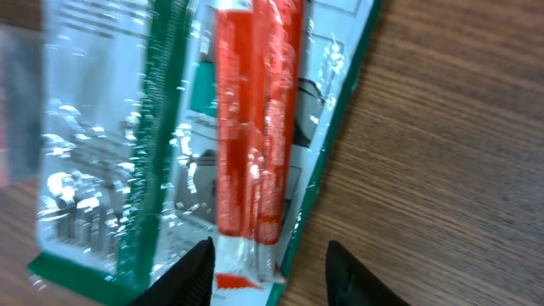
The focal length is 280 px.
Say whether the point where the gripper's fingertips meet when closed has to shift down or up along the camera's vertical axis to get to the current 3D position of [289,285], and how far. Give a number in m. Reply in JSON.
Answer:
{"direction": "down", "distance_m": 0.031}

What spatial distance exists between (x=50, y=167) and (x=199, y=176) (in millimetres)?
81

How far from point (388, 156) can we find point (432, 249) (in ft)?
0.147

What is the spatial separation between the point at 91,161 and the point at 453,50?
16.0 cm

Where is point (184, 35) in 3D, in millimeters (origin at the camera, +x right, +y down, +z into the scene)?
(-32, -44, 104)

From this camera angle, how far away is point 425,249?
4.56 inches

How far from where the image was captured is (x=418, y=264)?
0.118 meters

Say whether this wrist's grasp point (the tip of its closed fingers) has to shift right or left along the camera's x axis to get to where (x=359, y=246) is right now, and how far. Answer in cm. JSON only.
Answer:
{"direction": "right", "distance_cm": 4.1}

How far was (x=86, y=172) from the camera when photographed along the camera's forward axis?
0.439ft

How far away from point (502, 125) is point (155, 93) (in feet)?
0.438

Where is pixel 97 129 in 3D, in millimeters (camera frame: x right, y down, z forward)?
(-80, -10, 127)

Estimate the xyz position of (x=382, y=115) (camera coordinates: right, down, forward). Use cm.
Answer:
(4.4, -1.4, 10.7)

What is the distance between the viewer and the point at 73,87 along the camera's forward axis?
0.123 metres

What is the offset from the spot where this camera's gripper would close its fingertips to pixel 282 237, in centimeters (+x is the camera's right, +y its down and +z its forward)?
(0.6, 0.2, 2.5)

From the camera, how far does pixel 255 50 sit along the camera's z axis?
9.2 cm

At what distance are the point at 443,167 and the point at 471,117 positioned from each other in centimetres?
2.0

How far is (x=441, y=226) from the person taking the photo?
112mm

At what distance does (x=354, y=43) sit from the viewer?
0.306 feet

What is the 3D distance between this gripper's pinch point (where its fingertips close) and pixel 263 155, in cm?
3.4

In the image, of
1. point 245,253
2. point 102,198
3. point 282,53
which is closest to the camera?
point 282,53

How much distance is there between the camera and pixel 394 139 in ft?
0.355

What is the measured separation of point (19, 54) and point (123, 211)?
82mm

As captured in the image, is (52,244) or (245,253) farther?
(52,244)

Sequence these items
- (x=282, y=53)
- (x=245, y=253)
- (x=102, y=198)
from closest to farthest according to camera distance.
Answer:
(x=282, y=53)
(x=245, y=253)
(x=102, y=198)

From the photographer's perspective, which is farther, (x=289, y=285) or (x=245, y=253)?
(x=289, y=285)

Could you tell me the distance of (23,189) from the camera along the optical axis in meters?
0.166
